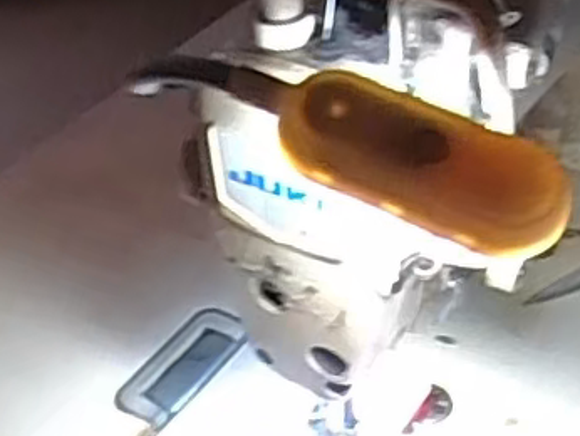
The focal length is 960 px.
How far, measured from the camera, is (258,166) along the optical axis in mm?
316

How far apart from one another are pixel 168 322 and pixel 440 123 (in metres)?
0.324

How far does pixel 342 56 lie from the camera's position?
0.982ft

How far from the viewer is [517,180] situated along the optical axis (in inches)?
9.37

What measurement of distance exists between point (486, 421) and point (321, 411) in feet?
0.277

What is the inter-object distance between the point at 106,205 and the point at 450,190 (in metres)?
0.388

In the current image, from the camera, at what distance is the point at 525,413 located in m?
0.456

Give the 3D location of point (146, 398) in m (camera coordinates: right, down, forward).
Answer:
(-0.072, 0.091, 0.480)

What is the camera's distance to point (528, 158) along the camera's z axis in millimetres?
240

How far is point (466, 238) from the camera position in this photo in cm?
23.7

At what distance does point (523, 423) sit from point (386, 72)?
8.93 inches

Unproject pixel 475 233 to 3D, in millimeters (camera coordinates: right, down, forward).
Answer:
(46, 4, 235)

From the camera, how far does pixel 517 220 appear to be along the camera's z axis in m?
0.232

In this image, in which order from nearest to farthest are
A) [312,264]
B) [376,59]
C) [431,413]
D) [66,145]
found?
[376,59] → [312,264] → [431,413] → [66,145]

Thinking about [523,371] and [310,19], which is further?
[523,371]

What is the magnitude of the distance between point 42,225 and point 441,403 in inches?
10.52

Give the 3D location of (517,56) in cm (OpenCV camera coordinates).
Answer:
(7.2, -5.1, 30.4)

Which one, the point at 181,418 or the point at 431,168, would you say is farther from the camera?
the point at 181,418

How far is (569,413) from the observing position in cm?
45.6

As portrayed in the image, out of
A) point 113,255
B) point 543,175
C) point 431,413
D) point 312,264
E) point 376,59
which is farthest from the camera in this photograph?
point 113,255

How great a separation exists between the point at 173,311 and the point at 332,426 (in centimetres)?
15.3

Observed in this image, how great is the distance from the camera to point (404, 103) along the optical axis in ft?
0.809

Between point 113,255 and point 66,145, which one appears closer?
point 113,255
